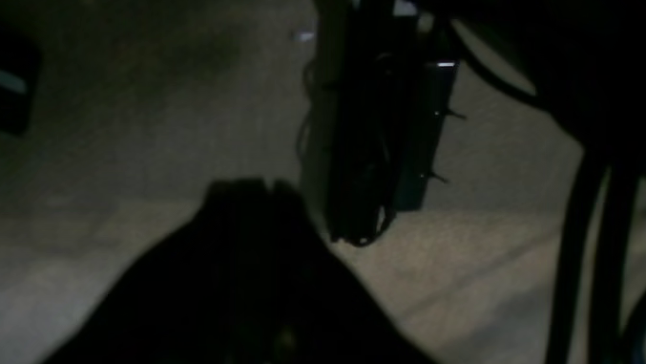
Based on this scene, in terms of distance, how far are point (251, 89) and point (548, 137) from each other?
0.369 m

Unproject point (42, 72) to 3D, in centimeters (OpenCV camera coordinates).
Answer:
(-32.5, -12.9, 57.8)

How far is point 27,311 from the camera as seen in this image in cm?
75.0

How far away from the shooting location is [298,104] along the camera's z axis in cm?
62.8

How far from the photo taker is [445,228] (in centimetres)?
75.4

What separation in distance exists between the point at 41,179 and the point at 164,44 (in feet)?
0.817

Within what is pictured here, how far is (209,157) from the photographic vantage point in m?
0.649

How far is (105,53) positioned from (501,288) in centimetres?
64.2

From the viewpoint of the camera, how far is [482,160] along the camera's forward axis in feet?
2.316

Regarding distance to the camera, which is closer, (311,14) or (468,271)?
(311,14)

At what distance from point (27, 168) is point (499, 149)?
23.71 inches

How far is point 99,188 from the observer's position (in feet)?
2.147

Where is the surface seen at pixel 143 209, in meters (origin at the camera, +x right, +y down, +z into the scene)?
(-0.243, 0.036, 0.678)

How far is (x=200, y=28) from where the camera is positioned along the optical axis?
574 millimetres

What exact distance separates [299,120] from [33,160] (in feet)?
1.120

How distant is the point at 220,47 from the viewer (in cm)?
58.5

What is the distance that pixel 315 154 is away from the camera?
2.174 ft

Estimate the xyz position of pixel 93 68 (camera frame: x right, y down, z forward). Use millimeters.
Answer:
(-264, -131, 581)

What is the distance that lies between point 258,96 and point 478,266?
1.354 feet
